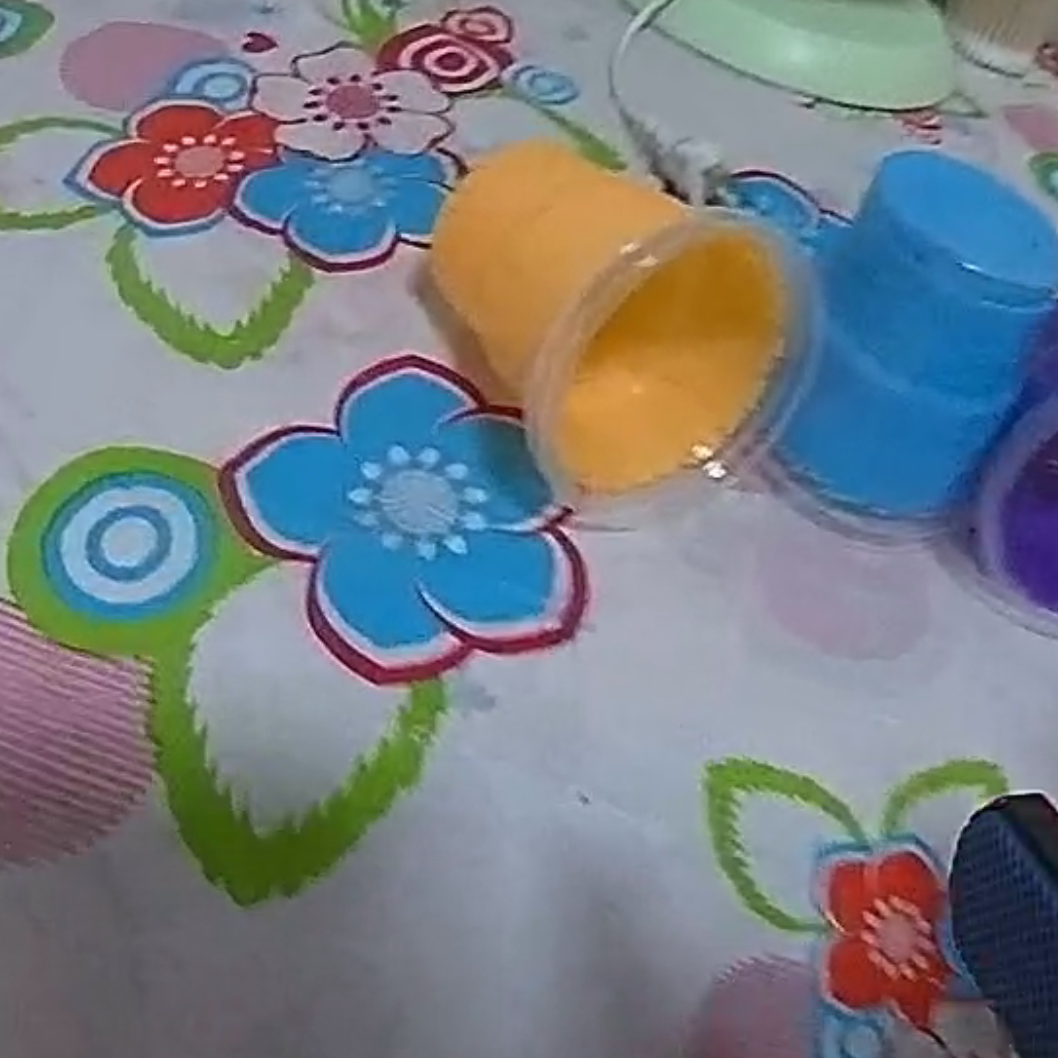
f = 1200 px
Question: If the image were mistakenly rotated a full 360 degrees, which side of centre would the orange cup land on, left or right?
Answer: right

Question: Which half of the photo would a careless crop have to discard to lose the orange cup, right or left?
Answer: right

